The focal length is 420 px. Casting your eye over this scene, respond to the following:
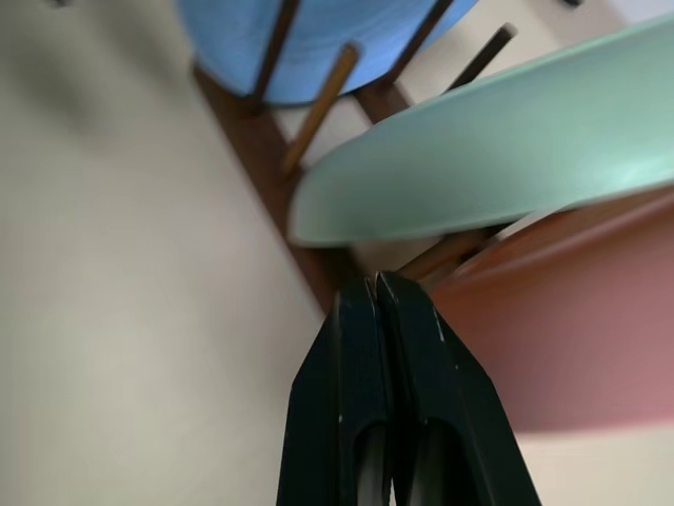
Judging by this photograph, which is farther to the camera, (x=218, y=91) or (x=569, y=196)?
(x=218, y=91)

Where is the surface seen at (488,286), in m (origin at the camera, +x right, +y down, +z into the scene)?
(0.040, 0.009, 0.106)

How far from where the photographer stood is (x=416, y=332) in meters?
0.07

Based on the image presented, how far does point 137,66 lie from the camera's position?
22.5 centimetres

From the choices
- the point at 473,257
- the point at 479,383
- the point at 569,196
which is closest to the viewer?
the point at 479,383

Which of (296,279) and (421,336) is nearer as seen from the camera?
(421,336)

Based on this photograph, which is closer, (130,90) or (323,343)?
(323,343)

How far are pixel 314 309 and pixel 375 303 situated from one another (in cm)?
14.5

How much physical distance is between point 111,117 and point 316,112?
113 millimetres

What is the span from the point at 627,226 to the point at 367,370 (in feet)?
0.21

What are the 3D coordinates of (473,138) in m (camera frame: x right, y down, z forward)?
(0.030, -0.024, 0.089)

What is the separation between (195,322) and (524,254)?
14.7cm

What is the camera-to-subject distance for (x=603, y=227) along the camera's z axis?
0.09 meters

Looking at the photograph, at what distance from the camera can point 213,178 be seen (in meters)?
0.22

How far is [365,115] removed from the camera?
273mm

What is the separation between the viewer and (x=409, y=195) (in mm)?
102

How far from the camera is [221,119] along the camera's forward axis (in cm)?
22.5

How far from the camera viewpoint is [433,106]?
3.83 inches

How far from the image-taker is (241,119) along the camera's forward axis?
225 mm

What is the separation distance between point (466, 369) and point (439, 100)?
0.208ft

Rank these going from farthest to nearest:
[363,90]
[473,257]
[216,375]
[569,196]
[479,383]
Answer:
[363,90] → [216,375] → [473,257] → [569,196] → [479,383]

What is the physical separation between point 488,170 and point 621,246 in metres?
0.03

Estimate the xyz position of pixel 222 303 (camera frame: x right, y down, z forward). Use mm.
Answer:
(-53, 24, 202)
